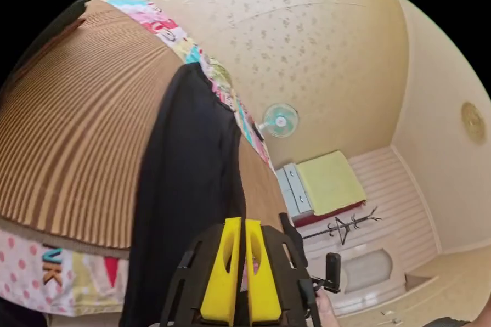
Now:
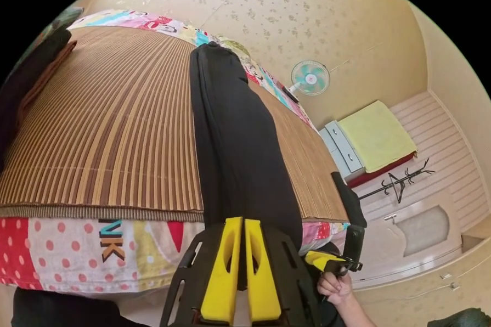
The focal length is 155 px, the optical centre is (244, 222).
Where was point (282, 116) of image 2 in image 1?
[244, 151]
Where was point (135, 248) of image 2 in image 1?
[72, 277]
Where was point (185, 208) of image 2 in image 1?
[122, 246]
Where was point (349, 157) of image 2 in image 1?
[300, 199]
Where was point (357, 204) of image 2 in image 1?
[301, 243]
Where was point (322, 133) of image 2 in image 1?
[279, 173]
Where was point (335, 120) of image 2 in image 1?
[294, 163]
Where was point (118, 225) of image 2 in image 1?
[59, 253]
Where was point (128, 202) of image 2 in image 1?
[69, 232]
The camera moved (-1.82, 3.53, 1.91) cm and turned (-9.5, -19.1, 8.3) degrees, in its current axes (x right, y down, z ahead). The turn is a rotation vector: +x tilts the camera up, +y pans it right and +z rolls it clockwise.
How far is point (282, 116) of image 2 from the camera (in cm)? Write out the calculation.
Same point in image 1: (244, 151)
Lens distortion: too large to triangulate
Estimated depth ~ 71.6 cm
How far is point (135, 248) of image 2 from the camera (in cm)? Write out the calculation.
Same point in image 1: (72, 277)
Lens distortion: too large to triangulate
Estimated depth ~ 14.4 cm
